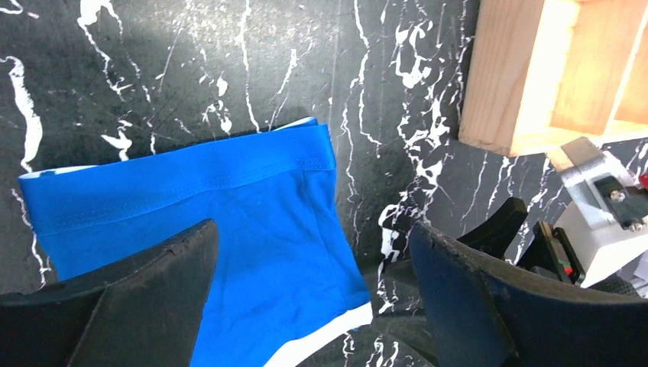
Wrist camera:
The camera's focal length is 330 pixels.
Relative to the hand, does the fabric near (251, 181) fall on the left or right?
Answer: Left
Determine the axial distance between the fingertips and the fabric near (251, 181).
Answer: 5.0cm
